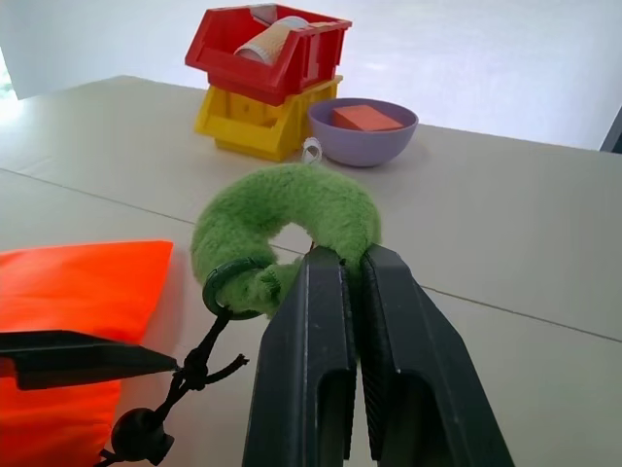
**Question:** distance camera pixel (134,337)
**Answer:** Pixel (134,337) sits about 0.222 meters away.

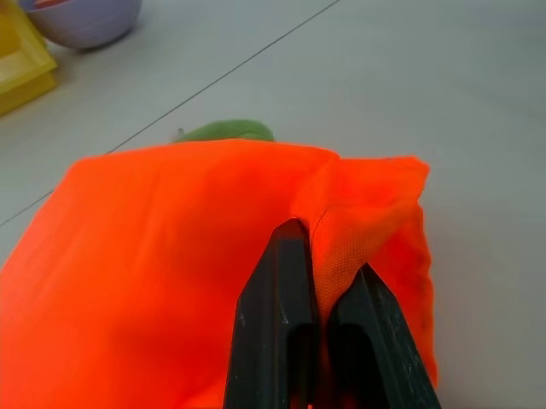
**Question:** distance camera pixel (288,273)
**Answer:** Pixel (288,273) sits about 0.067 meters away.

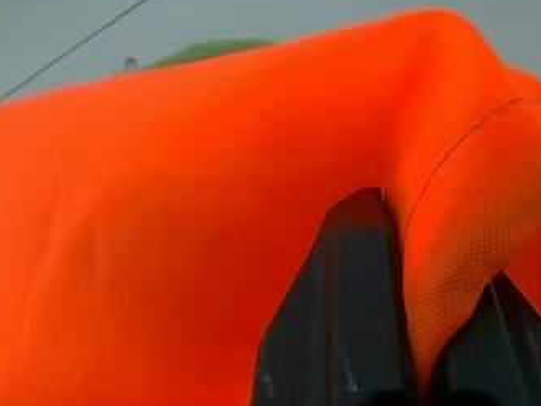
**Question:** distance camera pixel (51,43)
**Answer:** Pixel (51,43) sits about 0.271 meters away.

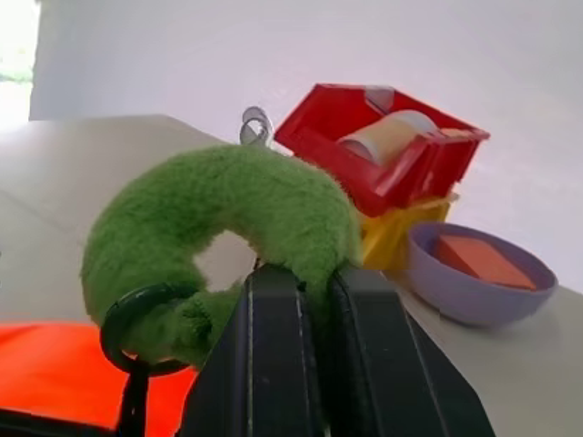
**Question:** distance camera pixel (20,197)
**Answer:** Pixel (20,197) sits about 0.519 meters away.

